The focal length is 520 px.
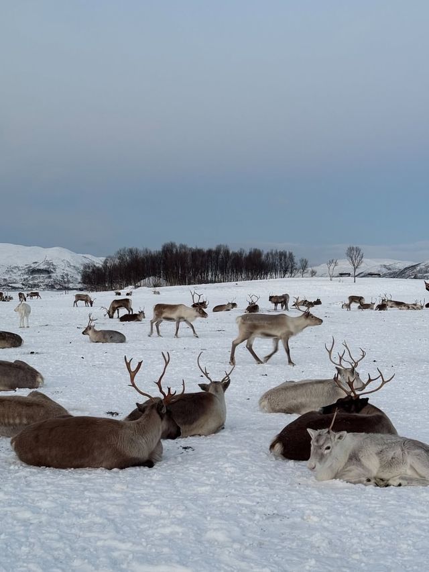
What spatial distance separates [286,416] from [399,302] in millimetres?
31405

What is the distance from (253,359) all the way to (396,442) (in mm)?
9174

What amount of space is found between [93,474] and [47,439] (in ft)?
2.22

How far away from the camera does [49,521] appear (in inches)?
148

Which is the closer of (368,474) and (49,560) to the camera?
(49,560)

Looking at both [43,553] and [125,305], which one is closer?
[43,553]

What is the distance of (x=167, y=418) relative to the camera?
259 inches

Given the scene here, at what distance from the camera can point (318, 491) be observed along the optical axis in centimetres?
478

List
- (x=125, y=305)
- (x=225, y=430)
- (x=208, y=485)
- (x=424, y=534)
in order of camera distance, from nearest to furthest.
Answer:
1. (x=424, y=534)
2. (x=208, y=485)
3. (x=225, y=430)
4. (x=125, y=305)

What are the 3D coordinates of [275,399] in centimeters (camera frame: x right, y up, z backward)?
(105, -193, -889)

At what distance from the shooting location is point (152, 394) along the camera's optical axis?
9633 mm

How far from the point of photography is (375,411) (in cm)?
712

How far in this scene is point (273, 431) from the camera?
7.31 metres

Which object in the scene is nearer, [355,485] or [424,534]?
[424,534]

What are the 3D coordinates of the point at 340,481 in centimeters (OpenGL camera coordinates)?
(122, -189, -504)

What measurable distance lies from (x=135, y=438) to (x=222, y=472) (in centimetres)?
102

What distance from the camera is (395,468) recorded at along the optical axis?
16.8 ft

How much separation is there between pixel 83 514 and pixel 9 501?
0.65 metres

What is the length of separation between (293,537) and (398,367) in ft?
33.7

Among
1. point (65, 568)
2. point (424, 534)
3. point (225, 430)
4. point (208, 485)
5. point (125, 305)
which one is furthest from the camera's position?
point (125, 305)

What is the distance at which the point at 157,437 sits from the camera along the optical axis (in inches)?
231

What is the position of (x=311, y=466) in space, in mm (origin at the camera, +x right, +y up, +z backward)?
(955, -1781, -5133)

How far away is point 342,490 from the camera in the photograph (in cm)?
482
